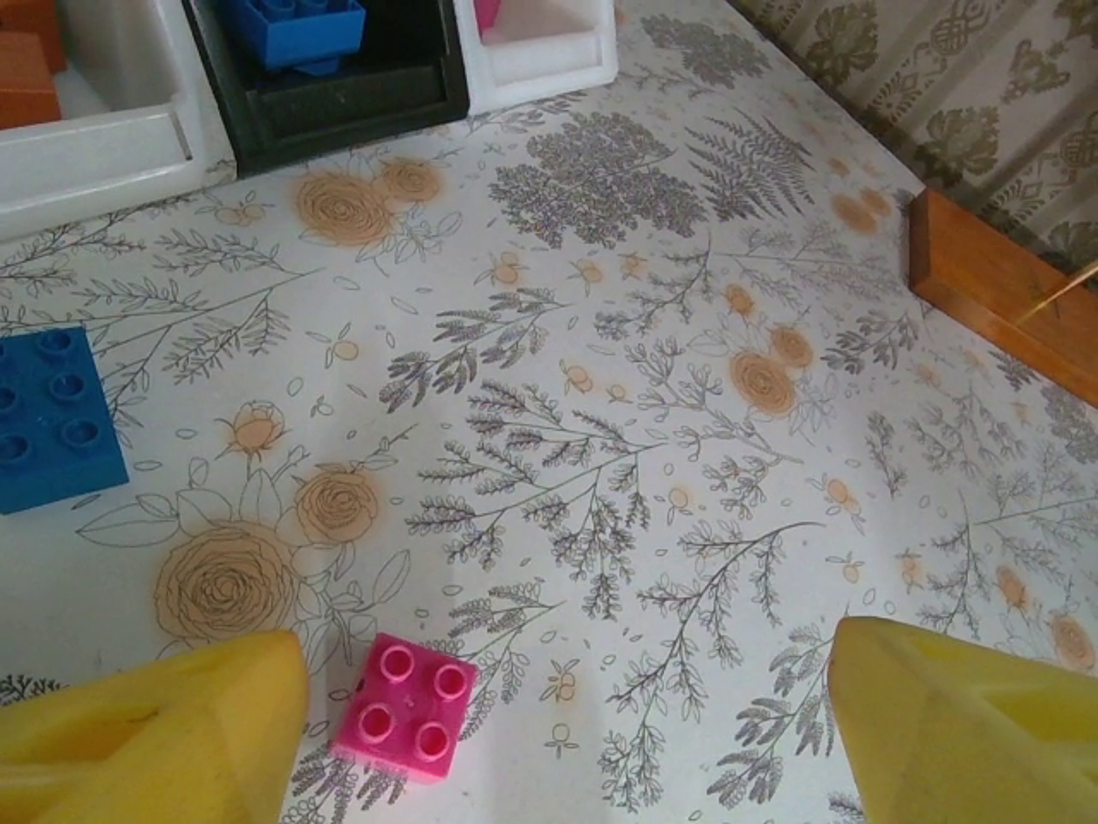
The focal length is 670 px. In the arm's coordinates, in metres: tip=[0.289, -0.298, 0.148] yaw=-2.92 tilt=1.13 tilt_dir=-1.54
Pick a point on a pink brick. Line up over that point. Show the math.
Pink brick: at (409, 702)
Going straight down, the gripper lands at: (412, 773)
Error right in the picture ≈ -0.003 m
Error up in the picture ≈ 0.017 m
Picture right, in the arm's axes = (cos(yaw), sin(yaw)) = (cos(-2.92), sin(-2.92)) = (-0.976, -0.220)
Picture up, in the arm's axes = (-sin(yaw), cos(yaw)) = (0.220, -0.976)
Move = error right × picture right + error up × picture up = -0.003 × (-0.976, -0.220) + 0.017 × (0.220, -0.976) = (0.007, -0.016) m
New position = tip + move = (0.289, -0.298) + (0.007, -0.016) = (0.296, -0.314) m
Length of the move = √(0.007² + (-0.016)²) = 0.017 m
Lined up already (within 0.02 m)? 0.017 < 0.02, so yes
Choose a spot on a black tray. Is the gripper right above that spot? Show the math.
Black tray: at (402, 84)
Going straight down, the gripper lands at: (412, 773)
Error right in the picture ≈ -0.044 m
Error up in the picture ≈ 0.264 m
Picture right, in the arm's axes = (cos(yaw), sin(yaw)) = (cos(-2.92), sin(-2.92)) = (-0.976, -0.220)
Picture up, in the arm's axes = (-sin(yaw), cos(yaw)) = (0.220, -0.976)
Move = error right × picture right + error up × picture up = -0.044 × (-0.976, -0.220) + 0.264 × (0.220, -0.976) = (0.101, -0.248) m
New position = tip + move = (0.289, -0.298) + (0.101, -0.248) = (0.390, -0.546) m
Length of the move = √(0.101² + (-0.248)²) = 0.268 m
Lined up (within 0.02 m)? 0.268 ≥ 0.02, so no
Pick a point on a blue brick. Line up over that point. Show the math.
Blue brick: at (59, 442)
Going straight down, the gripper lands at: (412, 773)
Error right in the picture ≈ -0.110 m
Error up in the picture ≈ 0.076 m
Picture right, in the arm's axes = (cos(yaw), sin(yaw)) = (cos(-2.92), sin(-2.92)) = (-0.976, -0.220)
Picture up, in the arm's axes = (-sin(yaw), cos(yaw)) = (0.220, -0.976)
Move = error right × picture right + error up × picture up = -0.110 × (-0.976, -0.220) + 0.076 × (0.220, -0.976) = (0.124, -0.050) m
New position = tip + move = (0.289, -0.298) + (0.124, -0.050) = (0.413, -0.348) m
Length of the move = √(0.124² + (-0.050)²) = 0.134 m
Lined up already (within 0.02 m)? 0.134 ≥ 0.02, so no
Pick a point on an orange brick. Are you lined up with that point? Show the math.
Orange brick: at (28, 95)
Going straight down, the gripper lands at: (412, 773)
Error right in the picture ≈ -0.160 m
Error up in the picture ≈ 0.194 m
Picture right, in the arm's axes = (cos(yaw), sin(yaw)) = (cos(-2.92), sin(-2.92)) = (-0.976, -0.220)
Picture up, in the arm's axes = (-sin(yaw), cos(yaw)) = (0.220, -0.976)
Move = error right × picture right + error up × picture up = -0.160 × (-0.976, -0.220) + 0.194 × (0.220, -0.976) = (0.199, -0.154) m
New position = tip + move = (0.289, -0.298) + (0.199, -0.154) = (0.488, -0.452) m
Length of the move = √(0.199² + (-0.154)²) = 0.252 m
Lined up (within 0.02 m)? 0.252 ≥ 0.02, so no
